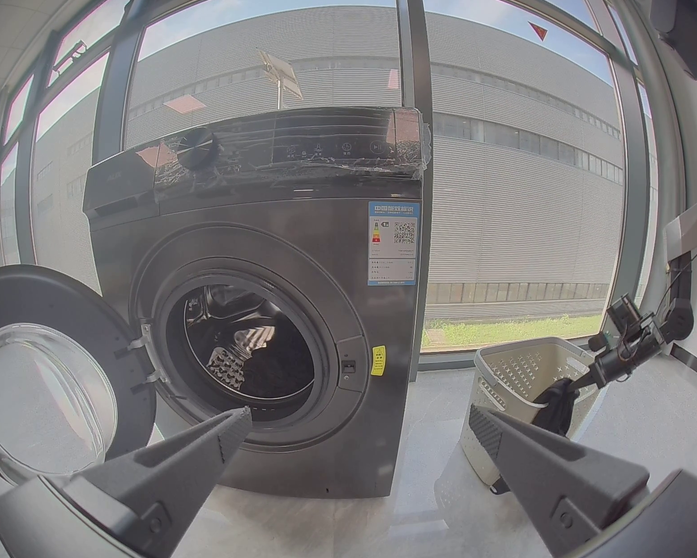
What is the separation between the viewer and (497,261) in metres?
0.954

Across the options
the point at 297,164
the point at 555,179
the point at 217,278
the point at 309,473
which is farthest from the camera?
the point at 555,179

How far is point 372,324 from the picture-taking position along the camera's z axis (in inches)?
13.05

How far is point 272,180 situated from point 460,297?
981 millimetres

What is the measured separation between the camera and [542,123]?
757 mm

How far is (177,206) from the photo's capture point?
28.6 centimetres

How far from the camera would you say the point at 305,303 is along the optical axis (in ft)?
1.093

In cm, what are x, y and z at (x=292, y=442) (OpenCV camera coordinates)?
(-11.8, 33.4, 40.6)

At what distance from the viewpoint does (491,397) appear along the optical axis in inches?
18.51

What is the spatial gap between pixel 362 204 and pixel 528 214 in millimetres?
1030

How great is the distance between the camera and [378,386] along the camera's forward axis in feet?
1.179

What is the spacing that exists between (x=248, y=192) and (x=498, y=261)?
1058 mm

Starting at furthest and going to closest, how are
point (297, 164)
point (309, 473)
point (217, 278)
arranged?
point (309, 473)
point (217, 278)
point (297, 164)

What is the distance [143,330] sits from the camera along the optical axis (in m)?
0.352

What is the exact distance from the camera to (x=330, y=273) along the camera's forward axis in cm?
31.3

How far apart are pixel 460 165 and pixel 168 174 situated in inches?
38.02

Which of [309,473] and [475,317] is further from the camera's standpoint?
[475,317]

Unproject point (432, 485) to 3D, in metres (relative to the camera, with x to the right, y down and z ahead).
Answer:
(0.238, 0.587, 0.494)

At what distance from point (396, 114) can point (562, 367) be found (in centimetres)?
88.2

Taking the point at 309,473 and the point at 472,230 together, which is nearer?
the point at 309,473

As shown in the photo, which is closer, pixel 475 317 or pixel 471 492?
pixel 471 492

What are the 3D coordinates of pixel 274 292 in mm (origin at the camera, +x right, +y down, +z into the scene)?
(-107, 19, 325)

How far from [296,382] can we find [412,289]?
0.349m
